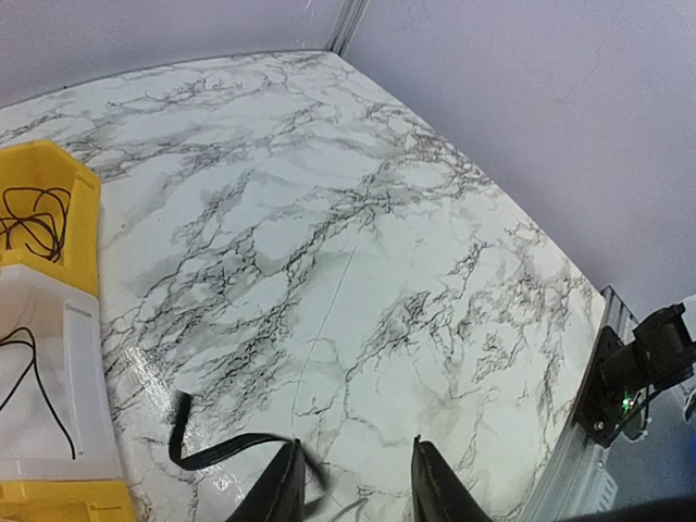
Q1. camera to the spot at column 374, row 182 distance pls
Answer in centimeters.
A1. 43.8

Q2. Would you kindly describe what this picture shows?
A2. A wrist-camera view shows dark gripper fingers over a white marble-patterned surface, with a bent black strip near them, yellow and white bins on the left, and a dark device with a green light on the right.

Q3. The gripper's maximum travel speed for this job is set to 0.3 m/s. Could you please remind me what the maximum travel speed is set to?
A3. The maximum travel speed is set to 0.3 m/s.

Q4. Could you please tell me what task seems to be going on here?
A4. Sorting black cables into bins

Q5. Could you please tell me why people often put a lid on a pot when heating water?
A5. A lid keeps heat in, so the water boils sooner.

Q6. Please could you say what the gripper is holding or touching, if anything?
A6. Seemingly a black cable-like strip

